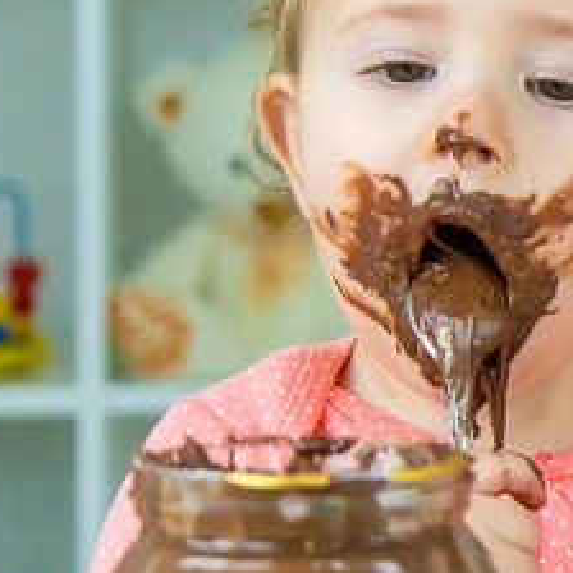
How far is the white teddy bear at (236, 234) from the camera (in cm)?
210.3
